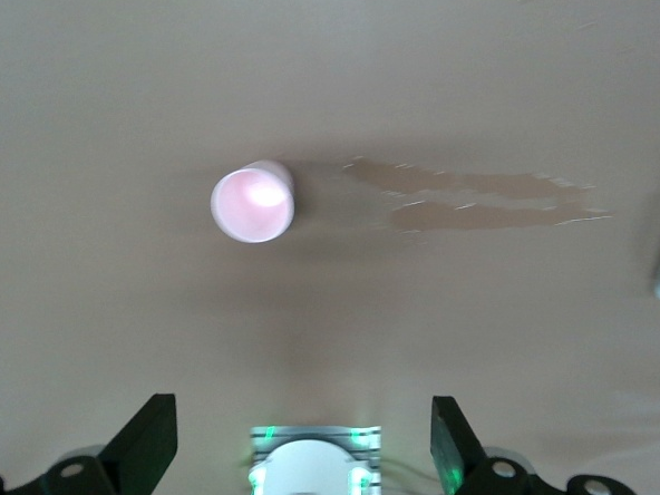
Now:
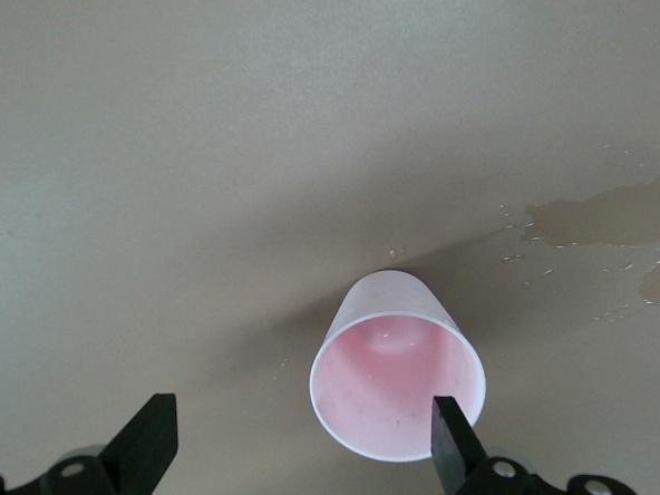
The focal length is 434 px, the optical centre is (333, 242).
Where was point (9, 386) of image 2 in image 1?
[34, 151]
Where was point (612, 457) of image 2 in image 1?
[354, 298]
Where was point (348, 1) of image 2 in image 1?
[298, 20]
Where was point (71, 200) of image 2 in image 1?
[114, 58]
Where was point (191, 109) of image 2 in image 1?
[199, 38]
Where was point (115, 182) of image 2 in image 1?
[143, 59]
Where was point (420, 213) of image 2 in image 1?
[299, 139]
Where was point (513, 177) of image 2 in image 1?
[349, 139]
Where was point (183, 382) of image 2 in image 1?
[143, 184]
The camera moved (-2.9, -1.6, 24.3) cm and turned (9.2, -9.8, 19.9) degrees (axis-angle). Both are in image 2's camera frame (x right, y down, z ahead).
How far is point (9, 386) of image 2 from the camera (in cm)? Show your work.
Same point in image 1: (34, 151)
Lens distortion: small
With the camera's turn undone = (34, 151) rotated by (-9.2, 9.8, -19.9) degrees = (132, 310)
Disparity in x = 132 - 9 = 123 px
Pixels from centre = 132 - 333 = -201 px
Depth = (focal length × move right - pixels from centre × move ahead) / disparity = (434 × (-2.9) - (-201) × 24.3) / 123 = (-1258.6 - (-4884.3)) / 123 = 3625.7 / 123 = 29.5 cm
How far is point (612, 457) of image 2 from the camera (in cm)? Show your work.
Same point in image 1: (354, 298)
Lens distortion: small
With the camera's turn undone = (354, 298) rotated by (-9.2, 9.8, -19.9) degrees = (462, 348)
Disparity in x = 462 - 612 = -150 px
Pixels from centre = 462 - 333 = 129 px
Depth = (focal length × move right - pixels from centre × move ahead) / disparity = (434 × (-2.9) - 129 × 24.3) / (-150) = (-1258.6 - 3134.7) / (-150) = -4393.3 / (-150) = 29.3 cm
